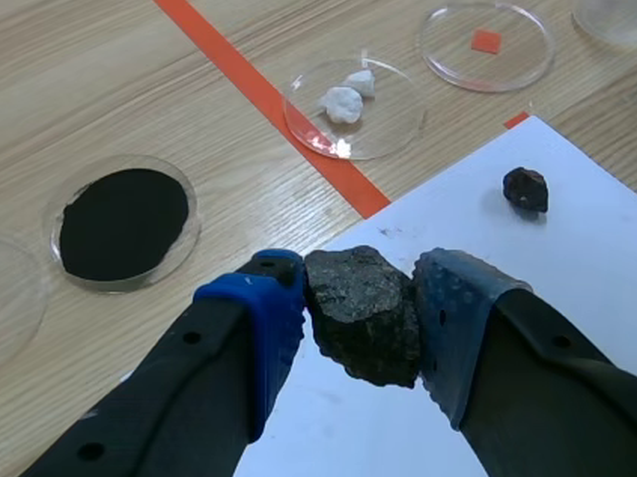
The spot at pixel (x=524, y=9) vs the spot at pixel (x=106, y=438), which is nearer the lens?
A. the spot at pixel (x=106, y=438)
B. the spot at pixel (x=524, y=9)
A
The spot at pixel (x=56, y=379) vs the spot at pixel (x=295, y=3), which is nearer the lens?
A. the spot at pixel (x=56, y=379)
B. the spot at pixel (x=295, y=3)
A
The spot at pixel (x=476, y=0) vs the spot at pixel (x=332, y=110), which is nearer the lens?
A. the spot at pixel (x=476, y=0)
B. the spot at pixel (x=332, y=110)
B
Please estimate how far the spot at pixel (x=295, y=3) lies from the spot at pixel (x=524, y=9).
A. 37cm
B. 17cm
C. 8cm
B
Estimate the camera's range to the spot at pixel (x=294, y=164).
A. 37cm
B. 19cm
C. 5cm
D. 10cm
A
